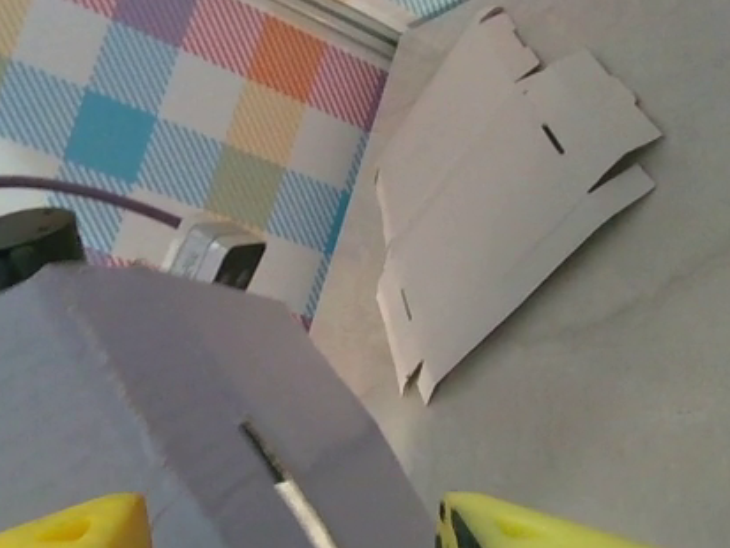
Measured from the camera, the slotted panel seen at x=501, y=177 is 58.2 cm away.
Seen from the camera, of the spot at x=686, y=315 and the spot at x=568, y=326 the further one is the spot at x=568, y=326.
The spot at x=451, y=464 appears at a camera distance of 55.5 cm.
